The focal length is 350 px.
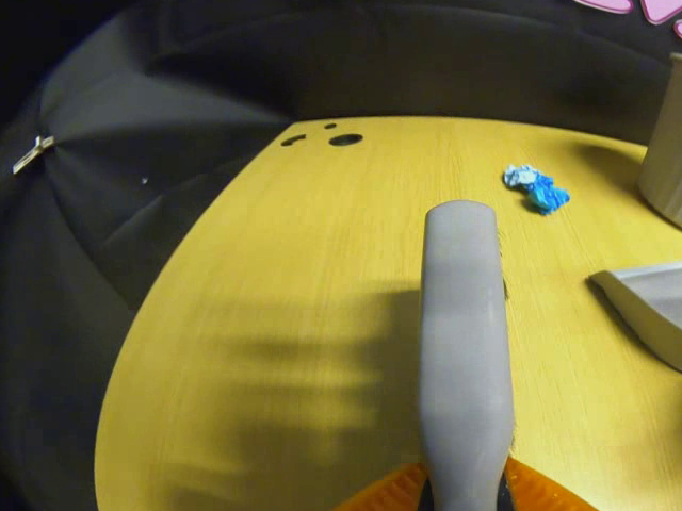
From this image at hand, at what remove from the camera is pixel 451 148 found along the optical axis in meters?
0.48

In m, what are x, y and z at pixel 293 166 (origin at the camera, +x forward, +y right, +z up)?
(0.510, -0.081, 0.153)

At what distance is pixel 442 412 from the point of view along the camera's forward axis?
0.322 ft

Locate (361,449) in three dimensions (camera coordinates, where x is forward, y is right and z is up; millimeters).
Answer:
(177, 3, -131)

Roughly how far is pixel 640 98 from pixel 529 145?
28.0cm

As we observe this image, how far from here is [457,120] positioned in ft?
1.94

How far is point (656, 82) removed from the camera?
351 mm

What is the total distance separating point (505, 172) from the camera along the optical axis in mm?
384

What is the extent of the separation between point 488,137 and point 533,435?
1.708 feet

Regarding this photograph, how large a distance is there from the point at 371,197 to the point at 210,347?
0.824 ft

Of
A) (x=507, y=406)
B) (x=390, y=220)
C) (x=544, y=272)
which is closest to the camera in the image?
(x=507, y=406)

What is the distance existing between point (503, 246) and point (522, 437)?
0.20 m

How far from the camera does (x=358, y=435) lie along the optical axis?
18.5 cm

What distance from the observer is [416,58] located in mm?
500

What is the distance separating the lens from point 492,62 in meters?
0.47

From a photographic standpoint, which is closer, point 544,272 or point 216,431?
point 216,431

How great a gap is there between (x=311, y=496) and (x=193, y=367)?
0.491 ft

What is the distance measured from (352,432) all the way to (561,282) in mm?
220

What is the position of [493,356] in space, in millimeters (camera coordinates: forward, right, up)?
(105, 52, -40)

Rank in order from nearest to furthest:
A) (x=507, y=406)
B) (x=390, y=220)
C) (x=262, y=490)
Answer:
(x=507, y=406) < (x=262, y=490) < (x=390, y=220)

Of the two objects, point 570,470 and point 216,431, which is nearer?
point 570,470

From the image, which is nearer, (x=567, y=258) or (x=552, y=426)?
(x=552, y=426)

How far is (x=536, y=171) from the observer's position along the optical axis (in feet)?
1.15
